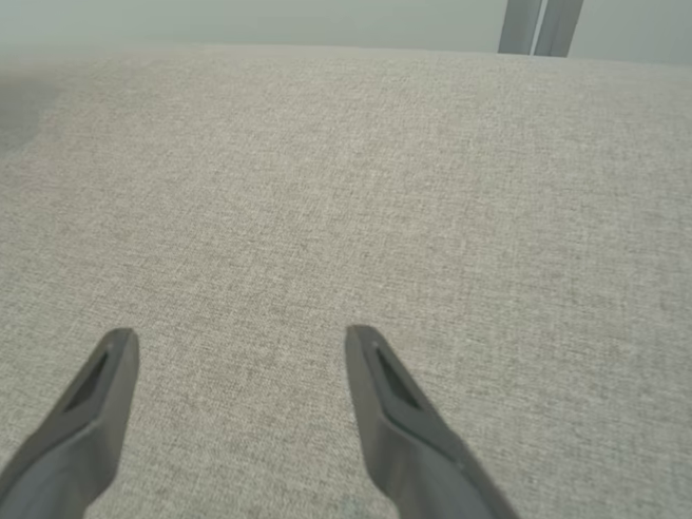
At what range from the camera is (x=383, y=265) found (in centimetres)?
20.9

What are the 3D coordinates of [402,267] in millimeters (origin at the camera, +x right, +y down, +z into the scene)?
(21, 3, 209)

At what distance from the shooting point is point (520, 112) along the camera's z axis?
29.9 centimetres

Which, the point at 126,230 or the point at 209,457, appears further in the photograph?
the point at 126,230

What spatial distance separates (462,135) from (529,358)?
0.135 metres

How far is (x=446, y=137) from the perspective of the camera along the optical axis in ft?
0.913

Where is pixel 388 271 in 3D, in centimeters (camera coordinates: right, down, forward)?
(1.6, 0.5, 20.7)

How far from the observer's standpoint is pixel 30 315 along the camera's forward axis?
18.9 cm

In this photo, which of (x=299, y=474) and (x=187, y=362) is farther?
(x=187, y=362)

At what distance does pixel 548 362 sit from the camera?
18.0 cm

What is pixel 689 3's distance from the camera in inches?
24.20

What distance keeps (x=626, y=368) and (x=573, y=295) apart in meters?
0.031

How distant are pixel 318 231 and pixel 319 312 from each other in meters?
0.045

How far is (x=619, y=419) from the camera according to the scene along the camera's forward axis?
16.7 centimetres

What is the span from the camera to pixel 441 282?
0.204 metres

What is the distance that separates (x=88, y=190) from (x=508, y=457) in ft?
0.716

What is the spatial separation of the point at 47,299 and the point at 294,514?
0.133 m

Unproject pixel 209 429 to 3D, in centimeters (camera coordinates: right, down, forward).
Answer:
(-4.2, 5.4, 15.8)

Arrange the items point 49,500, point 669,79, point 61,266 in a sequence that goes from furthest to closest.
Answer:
point 669,79 > point 61,266 > point 49,500

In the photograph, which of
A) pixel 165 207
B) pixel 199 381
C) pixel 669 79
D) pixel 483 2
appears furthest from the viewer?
pixel 483 2

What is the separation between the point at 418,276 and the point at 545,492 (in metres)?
0.083

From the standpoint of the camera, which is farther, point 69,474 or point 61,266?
point 61,266

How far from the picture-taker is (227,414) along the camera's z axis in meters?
0.162
